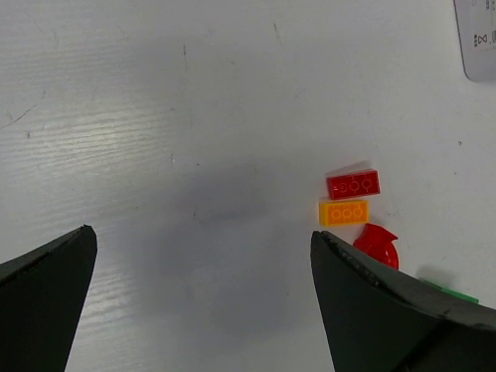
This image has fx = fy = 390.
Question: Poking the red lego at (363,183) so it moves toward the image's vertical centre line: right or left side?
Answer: right

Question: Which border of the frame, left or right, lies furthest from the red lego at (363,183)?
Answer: left

